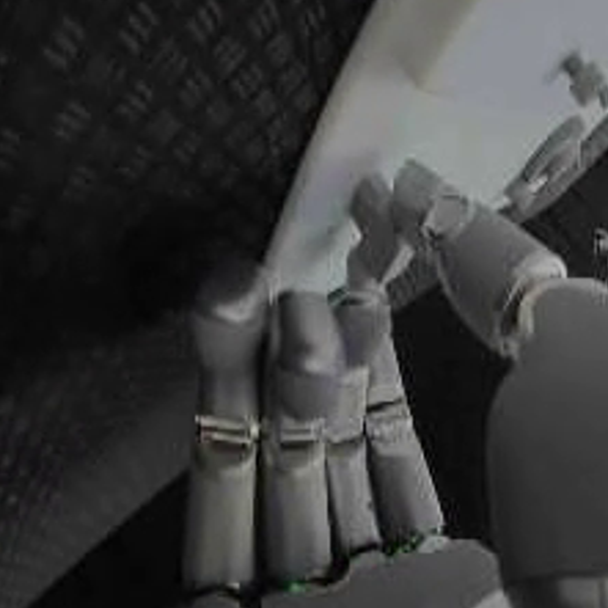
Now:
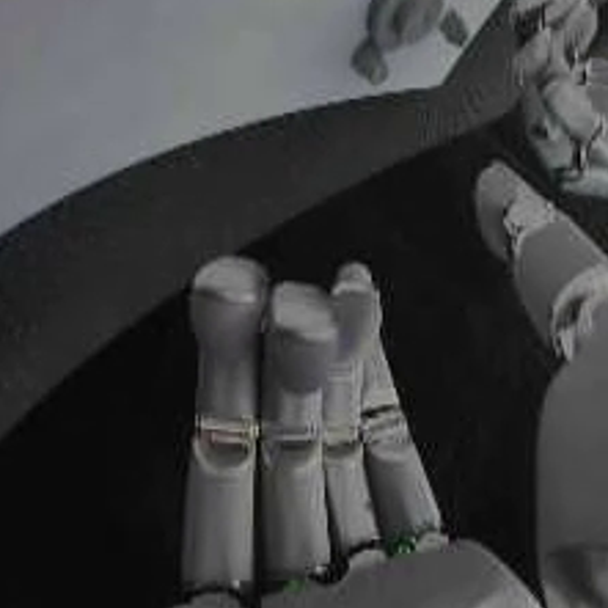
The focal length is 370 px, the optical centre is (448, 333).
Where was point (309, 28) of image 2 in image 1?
[497, 176]
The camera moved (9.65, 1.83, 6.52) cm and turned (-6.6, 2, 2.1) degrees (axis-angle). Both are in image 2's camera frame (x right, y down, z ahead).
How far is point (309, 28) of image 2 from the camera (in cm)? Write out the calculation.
In image 1: (497, 176)
Lens distortion: too large to triangulate
Estimated depth ≈ 16.7 cm
